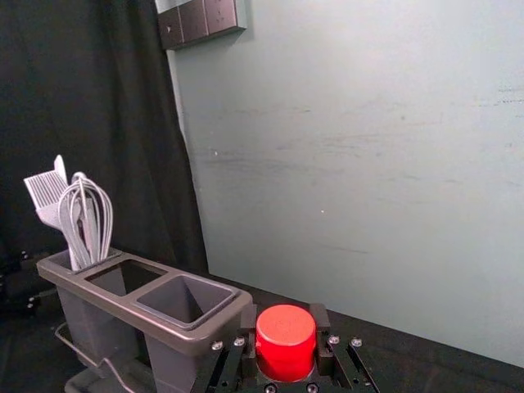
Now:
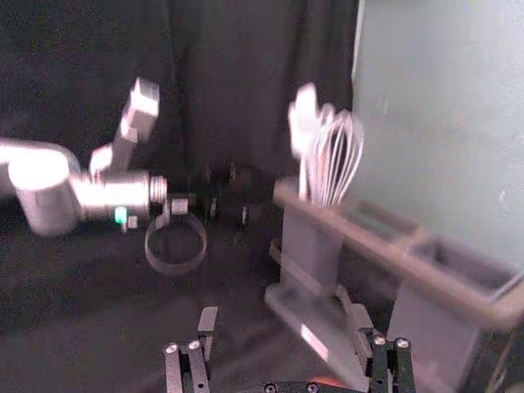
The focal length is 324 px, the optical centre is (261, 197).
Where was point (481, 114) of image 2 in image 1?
[286, 147]
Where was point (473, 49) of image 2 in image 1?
[265, 95]
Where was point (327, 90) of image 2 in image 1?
[159, 148]
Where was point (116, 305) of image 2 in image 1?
out of view
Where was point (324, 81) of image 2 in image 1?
[155, 139]
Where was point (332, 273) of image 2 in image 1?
[126, 340]
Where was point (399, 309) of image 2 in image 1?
[154, 364]
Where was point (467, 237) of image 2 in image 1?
[310, 255]
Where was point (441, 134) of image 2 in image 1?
[265, 170]
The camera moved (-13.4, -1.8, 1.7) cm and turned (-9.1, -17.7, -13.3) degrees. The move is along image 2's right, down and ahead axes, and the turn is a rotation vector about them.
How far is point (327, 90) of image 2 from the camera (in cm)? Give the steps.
Match in image 1: (159, 148)
Lens distortion: small
Without the rotation = (159, 148) rotated by (9.1, 17.7, 13.3) degrees = (279, 86)
Parallax in x = 279 - 327 = -48 px
Pixels from centre = 279 - 261 = 18 px
Depth = (focal length * move right - pixels from centre * move ahead) / parallax = (324 * (-13.4) - 18 * 1.7) / (-48) = (-4341.6 - 30.6) / (-48) = -4372.2 / (-48) = 91.1 cm
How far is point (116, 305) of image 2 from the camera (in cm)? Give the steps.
Match in image 1: out of view, so can't triangulate
Depth ~ 40.4 cm
